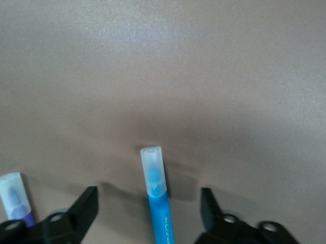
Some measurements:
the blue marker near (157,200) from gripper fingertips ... 0.014 metres
